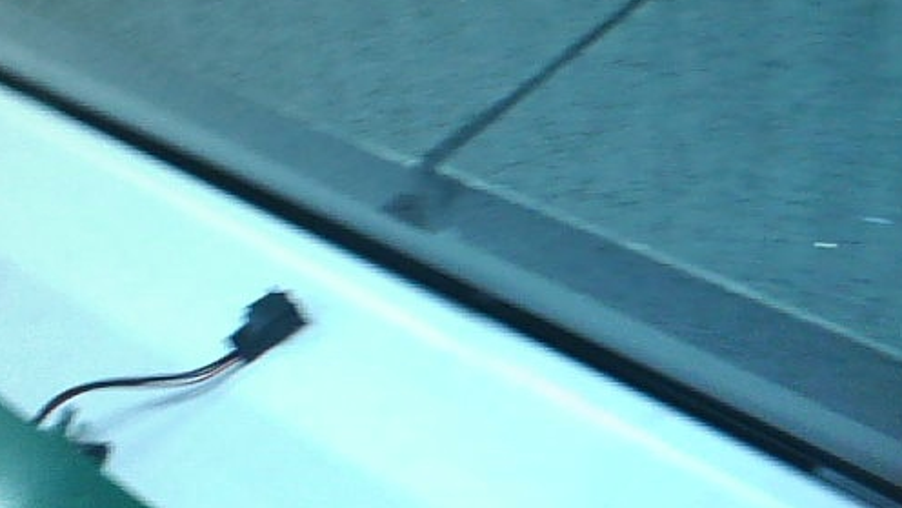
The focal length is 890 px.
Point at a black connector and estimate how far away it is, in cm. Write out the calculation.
Position in the image: (273, 317)
Edges: (232, 345), (294, 304)
Span in pixels = √((294 − 232)² + (345 − 304)²) = 74 px
Actual span ≈ 3.5 cm
Depth = focal length × actual span ÷ span in pixels = 890 × 3.5 ÷ 74 = 42.1 cm
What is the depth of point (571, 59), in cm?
43.2
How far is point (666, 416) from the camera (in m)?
0.401
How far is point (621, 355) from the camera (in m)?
0.414
